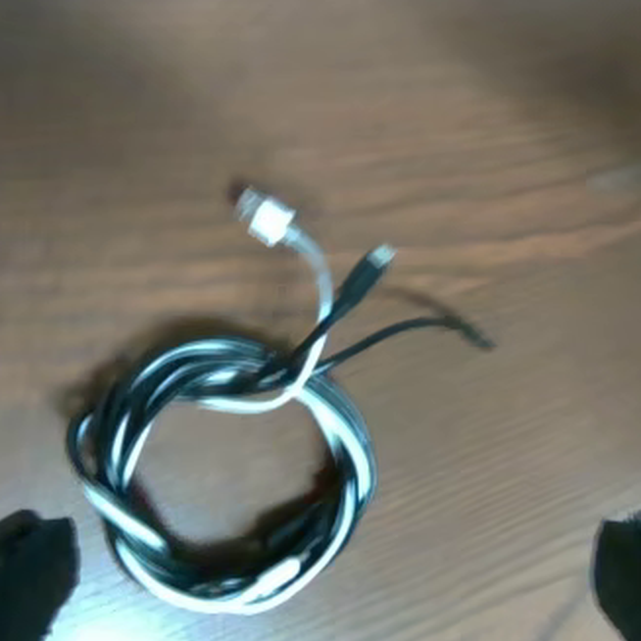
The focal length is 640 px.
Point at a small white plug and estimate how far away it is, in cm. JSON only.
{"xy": [267, 214], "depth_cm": 30.3}
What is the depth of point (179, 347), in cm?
26.8
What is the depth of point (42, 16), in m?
0.272
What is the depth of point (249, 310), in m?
0.300
